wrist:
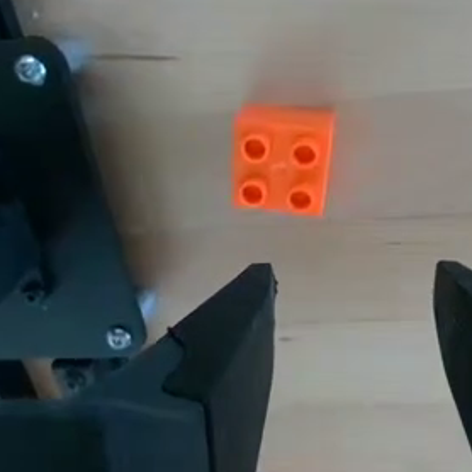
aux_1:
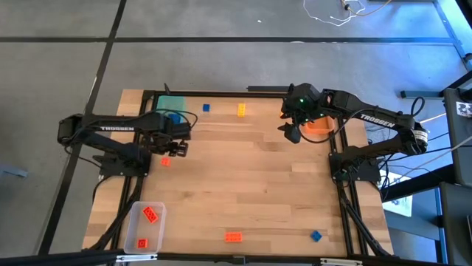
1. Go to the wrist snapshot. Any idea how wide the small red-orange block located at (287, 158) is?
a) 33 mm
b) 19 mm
a
